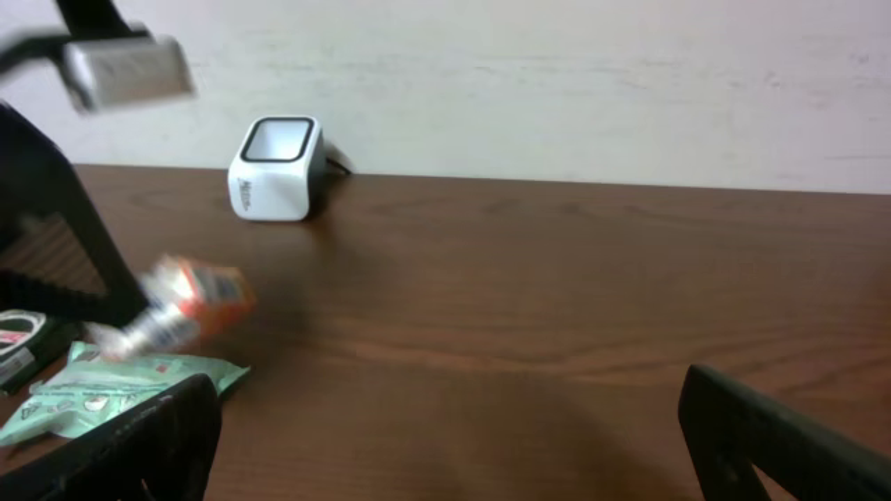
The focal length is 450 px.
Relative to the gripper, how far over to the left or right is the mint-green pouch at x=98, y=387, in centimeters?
20.6 centimeters to the left or so.
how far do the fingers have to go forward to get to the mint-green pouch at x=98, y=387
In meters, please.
About 0.136 meters along the axis.
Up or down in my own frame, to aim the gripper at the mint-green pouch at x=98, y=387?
Go down.
